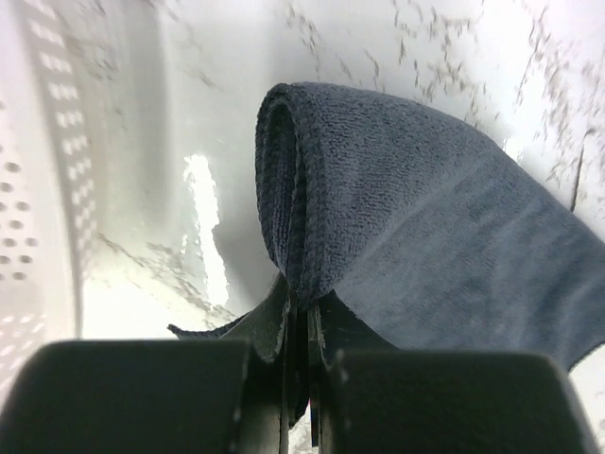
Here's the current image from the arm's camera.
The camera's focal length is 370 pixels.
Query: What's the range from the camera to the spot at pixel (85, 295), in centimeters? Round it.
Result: 23 cm or so.
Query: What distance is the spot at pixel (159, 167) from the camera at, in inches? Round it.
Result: I'd say 8 in.
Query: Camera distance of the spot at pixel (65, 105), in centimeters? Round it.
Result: Maybe 19 cm.
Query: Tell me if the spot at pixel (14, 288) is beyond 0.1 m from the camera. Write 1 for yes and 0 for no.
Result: 1
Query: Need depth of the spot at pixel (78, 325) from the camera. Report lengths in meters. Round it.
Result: That's 0.23 m.
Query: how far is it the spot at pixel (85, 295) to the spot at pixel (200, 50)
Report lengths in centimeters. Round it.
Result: Looks like 16 cm.
